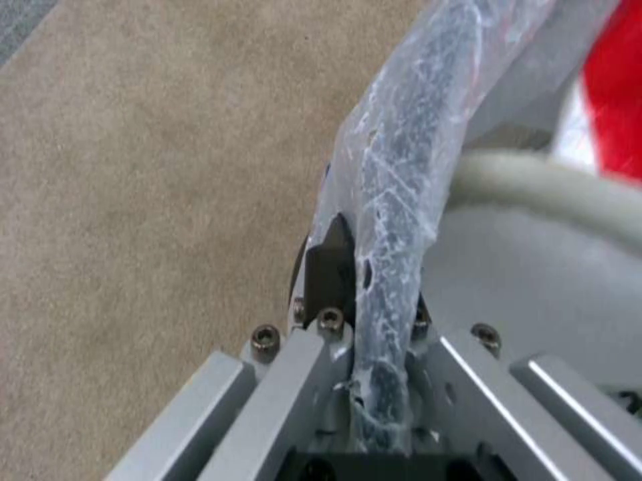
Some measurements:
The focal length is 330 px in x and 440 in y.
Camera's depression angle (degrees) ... 66
